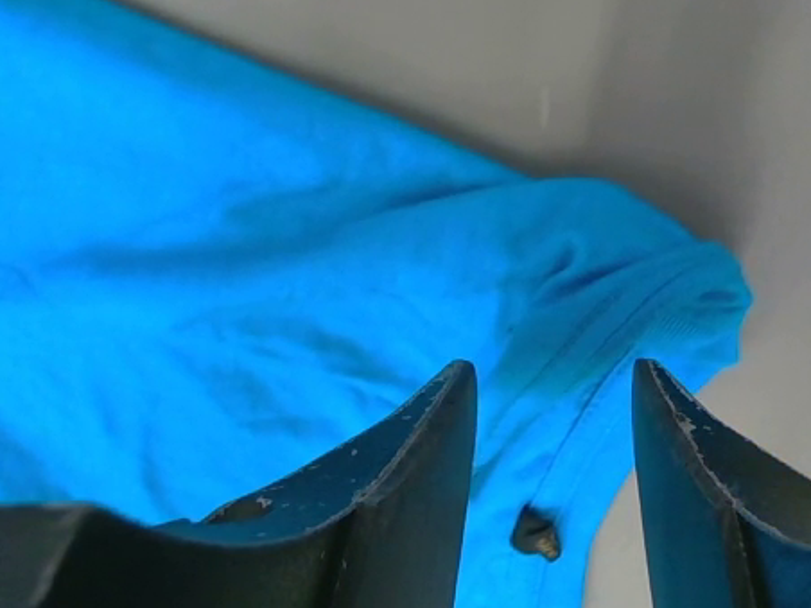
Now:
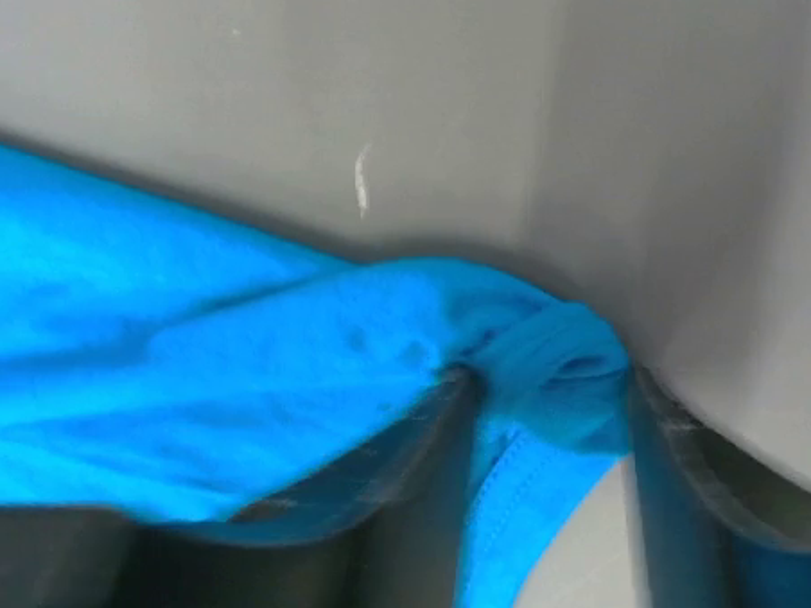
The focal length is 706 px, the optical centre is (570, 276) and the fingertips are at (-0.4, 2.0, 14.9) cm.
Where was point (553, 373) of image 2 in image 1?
[687, 301]
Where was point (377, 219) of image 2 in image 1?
[552, 139]
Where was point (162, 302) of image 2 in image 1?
[347, 196]
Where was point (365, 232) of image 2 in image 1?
[540, 149]
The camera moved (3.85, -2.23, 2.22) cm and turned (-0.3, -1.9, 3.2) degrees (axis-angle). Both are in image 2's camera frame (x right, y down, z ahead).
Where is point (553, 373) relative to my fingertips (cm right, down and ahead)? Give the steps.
Same point in image 1: (687, 301)
Lens distortion: small
Corrected for the turn = (687, 301) rotated by (0.3, 1.9, -3.2) degrees = (712, 290)
Shift in x = 712 − 553 = 159 px
Pixels from centre = 712 − 570 = 142 px
Depth = (focal length × move right − pixels from centre × move ahead) ÷ shift = (706 × 3.85 − 142 × 2.22) ÷ 159 = (2718.1 − 315.24) ÷ 159 = 2402.86 ÷ 159 = 15.1 cm
Right of the camera = (x − centre x) × depth ÷ focal length = (553 − 570) × 15.1 ÷ 706 = -0.4 cm
Down from the camera = (y − centre y) × depth ÷ focal length = (373 − 276) × 15.1 ÷ 706 = 2.1 cm
Offset = (right, down, depth) − fingertips = (-0.4, 2.1, 15.1) − (-0.4, 2.0, 14.9) = (0.0, 0.1, 0.2) cm
Between the fingers? yes
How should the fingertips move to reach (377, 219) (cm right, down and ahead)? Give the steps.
Same point in image 1: (552, 139)
Lens distortion: small
Corrected for the turn = (552, 139) rotated by (0.3, 1.9, -3.2) degrees = (568, 136)
Shift in x = 568 − 377 = 191 px
Pixels from centre = 568 − 570 = -2 px
Depth = (focal length × move right − pixels from centre × move ahead) ÷ shift = (706 × 3.85 − (-2) × 2.22) ÷ 191 = (2718.1 − (-4.44)) ÷ 191 = 2722.54 ÷ 191 = 14.3 cm
Right of the camera = (x − centre x) × depth ÷ focal length = (377 − 570) × 14.3 ÷ 706 = -3.9 cm
Down from the camera = (y − centre y) × depth ÷ focal length = (219 − 276) × 14.3 ÷ 706 = -1.2 cm
Offset = (right, down, depth) − fingertips = (-3.9, -1.2, 14.3) − (-0.4, 2.0, 14.9) = (-3.5, -3.2, -0.6) cm
Between the fingers? no
